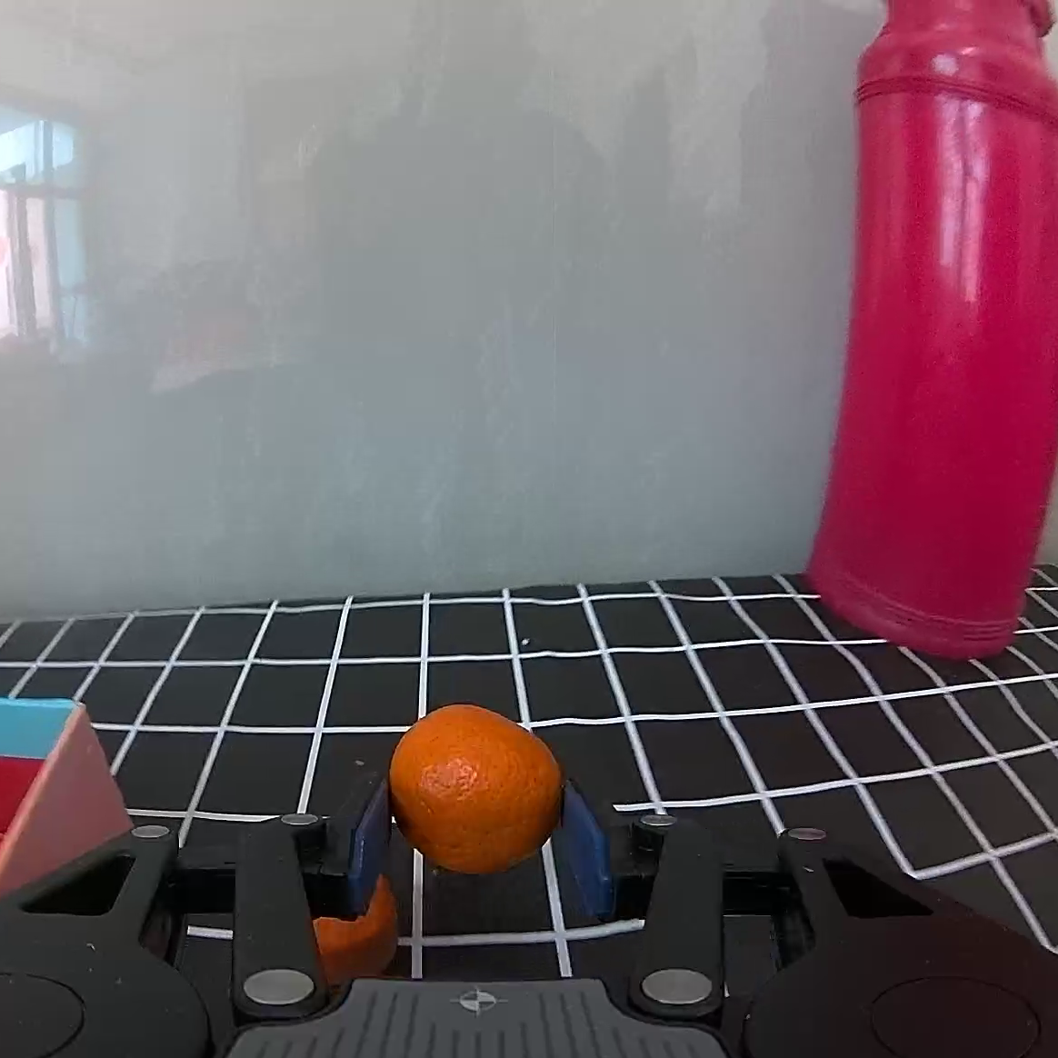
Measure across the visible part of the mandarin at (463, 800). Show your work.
Physical span ≈ 3.3 cm
Edges: (417, 849), (529, 732)
Apparent span = √((529 − 417)² + (849 − 732)²) = 162 px
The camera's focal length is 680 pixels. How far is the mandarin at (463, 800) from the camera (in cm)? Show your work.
Depth = focal length × physical span / apparent span = 680 × 3.3 / 162 = 13.9 cm
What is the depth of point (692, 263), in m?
0.30
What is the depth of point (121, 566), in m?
0.35
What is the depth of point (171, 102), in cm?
23.7
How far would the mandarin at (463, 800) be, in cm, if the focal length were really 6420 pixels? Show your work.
Depth = focal length × physical span / apparent span = 6420 × 3.3 / 162 = 130.8 cm
